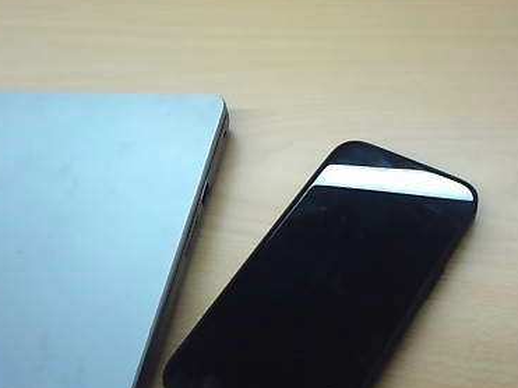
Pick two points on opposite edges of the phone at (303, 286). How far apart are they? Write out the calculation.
True span ≈ 8.0 cm
Edges: (252, 253), (395, 345)
Span in the image = √((395 − 252)² + (345 − 253)²) = 170 px
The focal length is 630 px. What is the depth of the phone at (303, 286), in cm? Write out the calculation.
Distance = focal length × true span ÷ span in the image = 630 × 8.0 ÷ 170 = 29.6 cm
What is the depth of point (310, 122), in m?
0.377
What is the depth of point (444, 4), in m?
0.427
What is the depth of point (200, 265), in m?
0.323
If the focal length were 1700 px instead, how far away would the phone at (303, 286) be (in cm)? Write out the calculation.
Distance = focal length × true span ÷ span in the image = 1700 × 8.0 ÷ 170 = 80.0 cm
